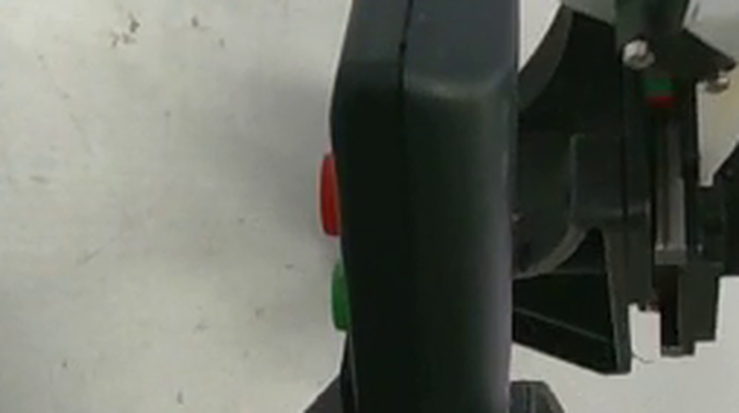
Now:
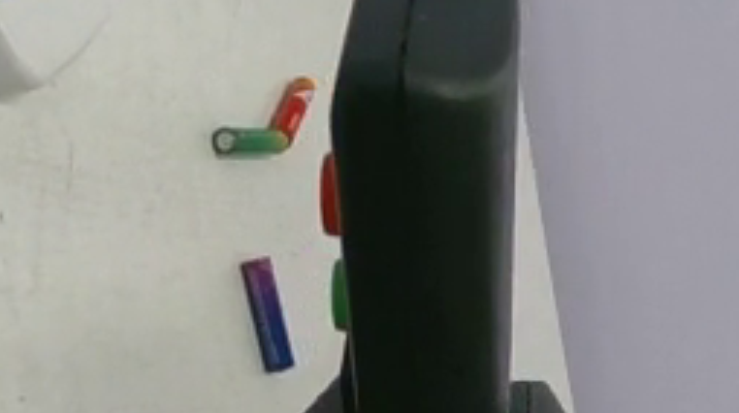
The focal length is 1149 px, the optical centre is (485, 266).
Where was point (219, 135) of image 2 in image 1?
out of view
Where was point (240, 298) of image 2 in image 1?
hidden
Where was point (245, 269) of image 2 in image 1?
hidden
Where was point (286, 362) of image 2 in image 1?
hidden
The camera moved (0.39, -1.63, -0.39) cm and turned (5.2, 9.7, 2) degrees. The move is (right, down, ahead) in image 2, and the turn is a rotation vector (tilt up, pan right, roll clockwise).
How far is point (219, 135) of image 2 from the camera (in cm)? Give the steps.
Match in image 1: out of view, so can't triangulate
Estimated depth ≈ 42.0 cm
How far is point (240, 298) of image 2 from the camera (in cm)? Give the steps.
Match in image 1: hidden, so can't triangulate
Estimated depth ≈ 41.9 cm
